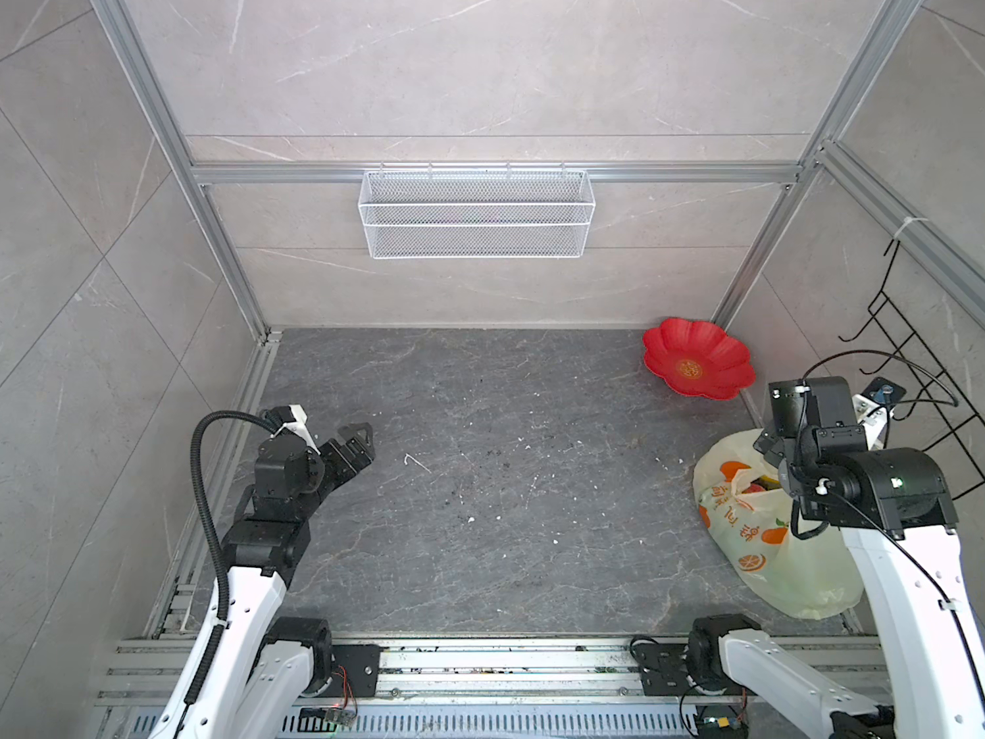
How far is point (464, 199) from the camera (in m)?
1.00
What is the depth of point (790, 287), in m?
1.02
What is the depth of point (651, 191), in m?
0.99
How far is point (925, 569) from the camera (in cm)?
38.0
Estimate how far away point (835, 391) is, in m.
0.47
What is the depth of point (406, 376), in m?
1.14
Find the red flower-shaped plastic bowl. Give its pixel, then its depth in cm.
(694, 358), 116.8 cm
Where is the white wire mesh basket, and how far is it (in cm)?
(505, 220), 95.7 cm
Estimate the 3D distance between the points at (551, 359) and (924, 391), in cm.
66.3
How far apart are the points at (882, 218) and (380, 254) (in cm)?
85.6
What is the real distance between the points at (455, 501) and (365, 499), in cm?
17.6
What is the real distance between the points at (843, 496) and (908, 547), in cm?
5.4
